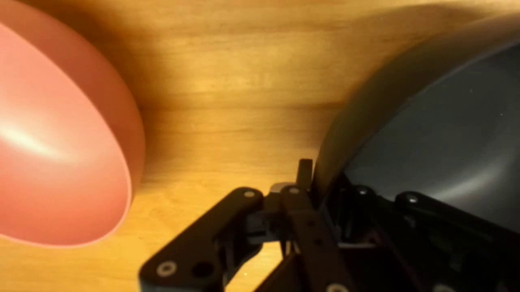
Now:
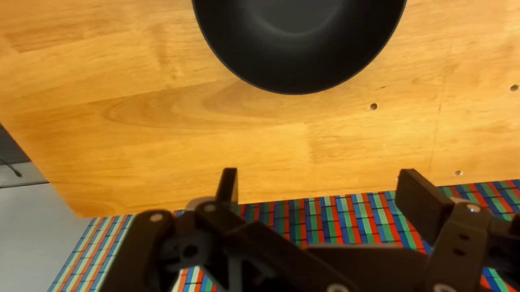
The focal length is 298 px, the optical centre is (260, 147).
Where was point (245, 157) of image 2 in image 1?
[76, 260]
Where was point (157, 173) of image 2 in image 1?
out of view
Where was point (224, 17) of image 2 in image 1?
out of view
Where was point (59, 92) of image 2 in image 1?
out of view
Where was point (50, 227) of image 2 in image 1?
out of view
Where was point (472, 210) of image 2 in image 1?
on the gripper
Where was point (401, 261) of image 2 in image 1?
on the gripper
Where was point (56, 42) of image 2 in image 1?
out of view
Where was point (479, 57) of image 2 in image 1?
hidden
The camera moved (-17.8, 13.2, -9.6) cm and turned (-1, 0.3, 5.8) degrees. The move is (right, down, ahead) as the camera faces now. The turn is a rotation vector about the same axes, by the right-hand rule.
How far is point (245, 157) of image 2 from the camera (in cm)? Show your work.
Same point in image 1: (76, 260)
Lens distortion: small
Without the rotation = (76, 260) rotated by (1, -0.3, -5.8) degrees = (87, 272)
Disparity in x = 87 - 245 = -158 px
Pixels from centre = 87 - 260 = -173 px
Depth = (focal length * move right - pixels from centre * move ahead) / disparity = (298 * (-17.8) - (-173) * (-9.6)) / (-158) = (-5304.4 - 1660.8) / (-158) = -6965.2 / (-158) = 44.1 cm
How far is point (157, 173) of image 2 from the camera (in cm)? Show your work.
Same point in image 1: out of view, so can't triangulate
Depth by eye: about 47.5 cm
